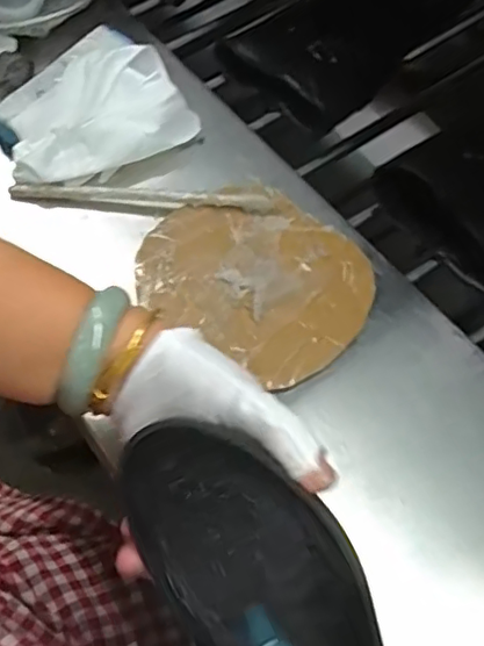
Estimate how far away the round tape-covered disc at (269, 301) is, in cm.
46.3
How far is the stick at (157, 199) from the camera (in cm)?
49.5
